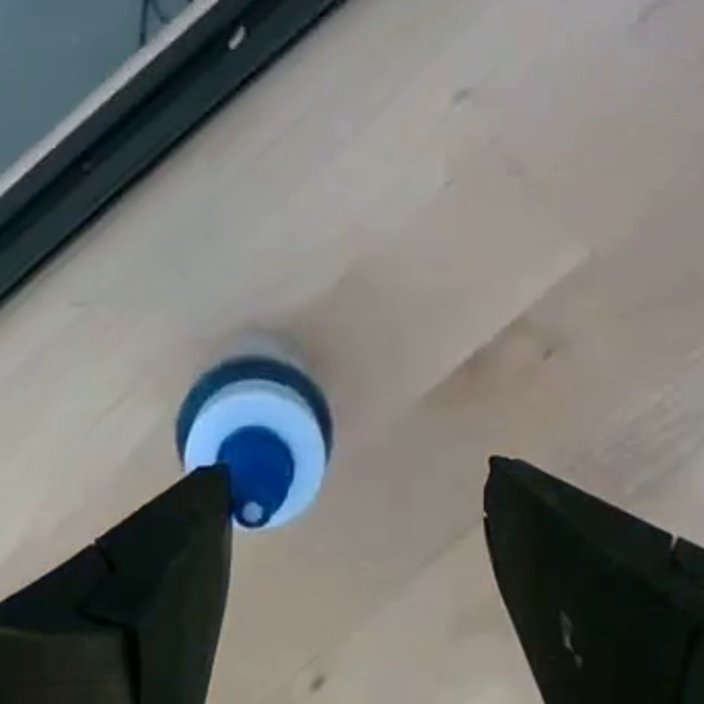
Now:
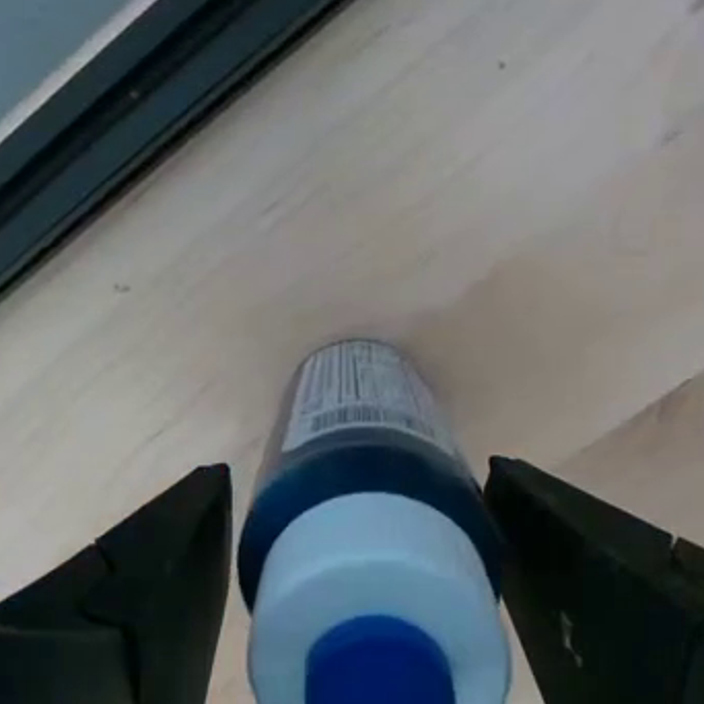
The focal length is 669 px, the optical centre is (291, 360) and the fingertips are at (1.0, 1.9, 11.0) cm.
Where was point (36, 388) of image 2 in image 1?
[16, 380]
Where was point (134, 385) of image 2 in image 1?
[92, 372]
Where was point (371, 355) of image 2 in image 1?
[262, 340]
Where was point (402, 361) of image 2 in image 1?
[285, 342]
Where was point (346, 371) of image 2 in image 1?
[246, 353]
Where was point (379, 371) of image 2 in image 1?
[270, 351]
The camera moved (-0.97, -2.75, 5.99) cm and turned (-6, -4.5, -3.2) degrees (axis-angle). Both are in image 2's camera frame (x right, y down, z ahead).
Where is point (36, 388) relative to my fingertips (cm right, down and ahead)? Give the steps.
In image 1: (16, 380)
Lens distortion: small
Corrected for the turn = (16, 380) rotated by (6, 4.5, 3.2) degrees = (76, 297)
Shift in y = 297 − 388 = -91 px
Pixels from centre = 297 − 360 = -63 px
Depth = (focal length × move down − pixels from centre × move ahead) / shift = (669 × (-2.75) − (-63) × 5.99) / (-91) = (-1839.75 − (-377.37)) / (-91) = -1462.38 / (-91) = 16.1 cm
Right of the camera = (x − centre x) × depth / focal length = (36 − 291) × 16.1 / 669 = -6.1 cm
Down from the camera = (y − centre y) × depth / focal length = (388 − 360) × 16.1 / 669 = 0.7 cm
From the fingertips = (right, down, depth) − fingertips = (-6.1, 0.7, 16.1) − (1.0, 1.9, 11.0) = (-7.1, -1.2, 5.1) cm
Between the fingers? no
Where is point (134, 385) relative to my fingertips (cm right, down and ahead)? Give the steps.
In image 1: (92, 372)
Lens distortion: small
Corrected for the turn = (92, 372) rotated by (6, 4.5, 3.2) degrees = (149, 293)
Shift in y = 293 − 385 = -92 px
Pixels from centre = 293 − 360 = -67 px
Depth = (focal length × move down − pixels from centre × move ahead) / shift = (669 × (-2.75) − (-67) × 5.99) / (-92) = (-1839.75 − (-401.33)) / (-92) = -1438.42 / (-92) = 15.6 cm
Right of the camera = (x − centre x) × depth / focal length = (134 − 291) × 15.6 / 669 = -3.7 cm
Down from the camera = (y − centre y) × depth / focal length = (385 − 360) × 15.6 / 669 = 0.6 cm
From the fingertips = (right, down, depth) − fingertips = (-3.7, 0.6, 15.6) − (1.0, 1.9, 11.0) = (-4.7, -1.3, 4.6) cm
Between the fingers? no
